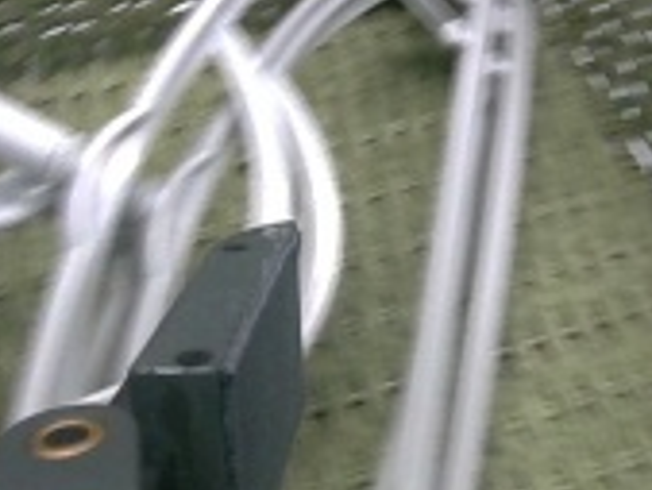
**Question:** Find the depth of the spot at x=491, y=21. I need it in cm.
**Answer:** 31.9 cm

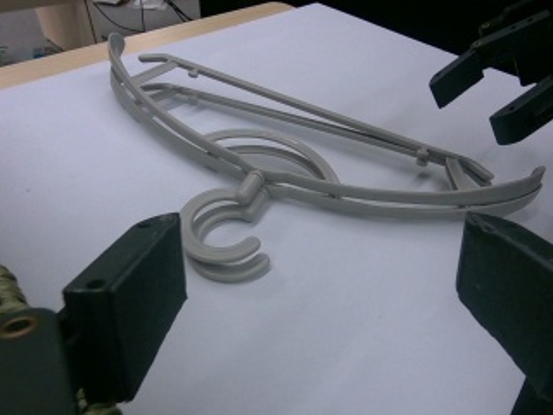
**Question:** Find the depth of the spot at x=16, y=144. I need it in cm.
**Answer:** 32.1 cm

